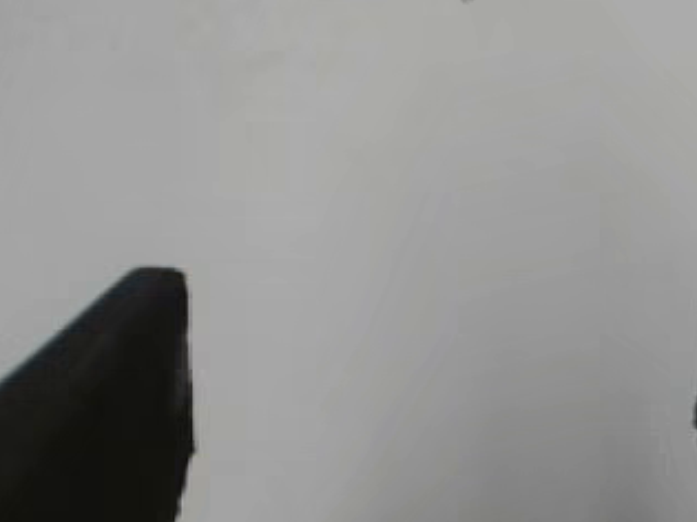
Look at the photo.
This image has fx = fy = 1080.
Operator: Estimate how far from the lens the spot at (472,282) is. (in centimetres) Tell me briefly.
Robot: The distance between the lens and the spot at (472,282) is 38.5 cm.
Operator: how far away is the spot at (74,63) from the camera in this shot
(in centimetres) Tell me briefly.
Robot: The depth of the spot at (74,63) is 44.7 cm.
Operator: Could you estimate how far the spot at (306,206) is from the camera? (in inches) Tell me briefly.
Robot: The spot at (306,206) sits 15.9 in from the camera.
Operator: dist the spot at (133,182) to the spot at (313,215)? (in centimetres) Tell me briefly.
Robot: The distance separating the spot at (133,182) and the spot at (313,215) is roughly 6.9 cm.
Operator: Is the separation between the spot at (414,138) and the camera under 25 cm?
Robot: No.
